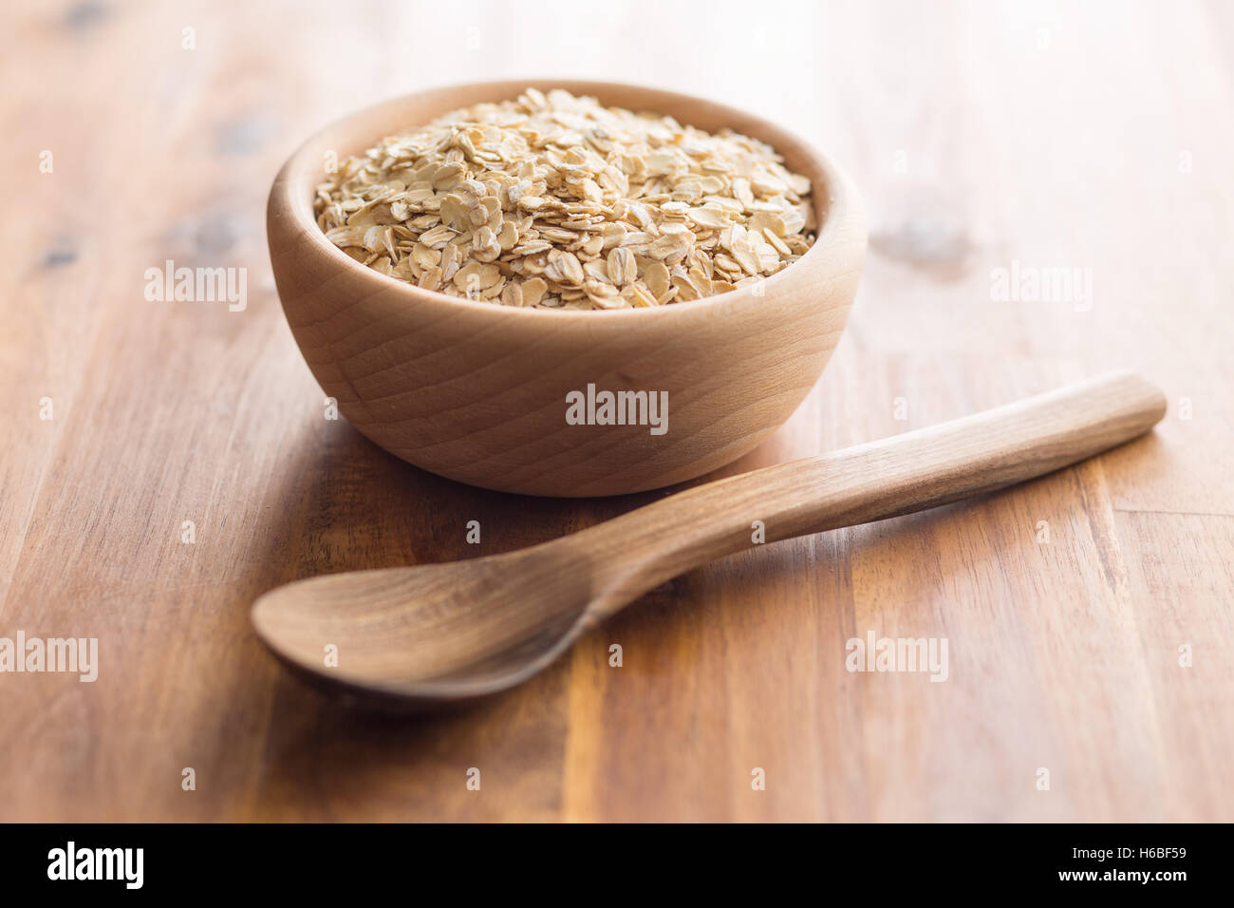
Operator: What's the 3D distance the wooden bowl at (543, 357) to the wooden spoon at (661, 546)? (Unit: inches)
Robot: 1.8in
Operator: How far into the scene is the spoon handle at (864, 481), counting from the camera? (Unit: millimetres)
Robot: 366mm
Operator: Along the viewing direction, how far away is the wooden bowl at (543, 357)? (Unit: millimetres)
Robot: 340mm
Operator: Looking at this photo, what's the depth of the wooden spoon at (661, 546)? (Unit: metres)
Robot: 0.346m
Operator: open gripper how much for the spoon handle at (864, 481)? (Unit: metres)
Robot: 0.015m
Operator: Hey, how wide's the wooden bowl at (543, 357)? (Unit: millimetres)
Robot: 113mm
